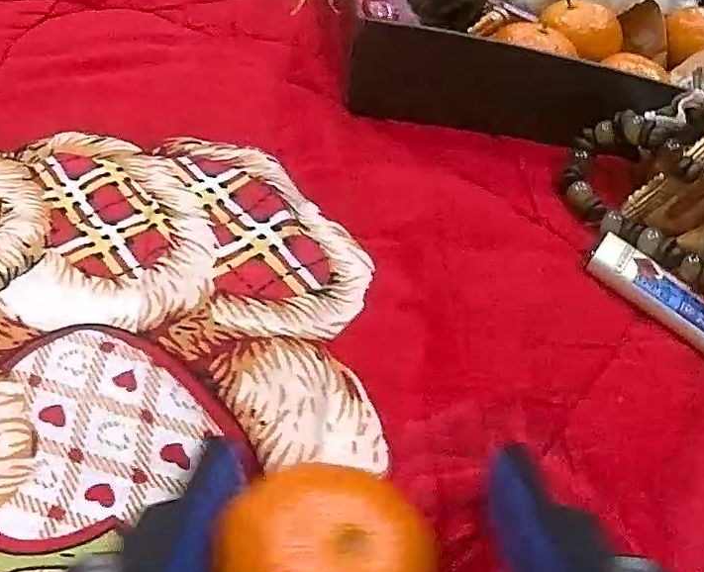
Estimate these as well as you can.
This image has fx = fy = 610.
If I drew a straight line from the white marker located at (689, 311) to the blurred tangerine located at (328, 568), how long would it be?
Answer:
About 5.6 inches
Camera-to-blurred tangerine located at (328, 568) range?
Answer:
About 3.5 inches
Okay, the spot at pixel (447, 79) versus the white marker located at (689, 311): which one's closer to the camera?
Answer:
The white marker located at (689, 311)
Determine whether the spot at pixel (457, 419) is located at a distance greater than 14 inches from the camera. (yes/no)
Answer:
No
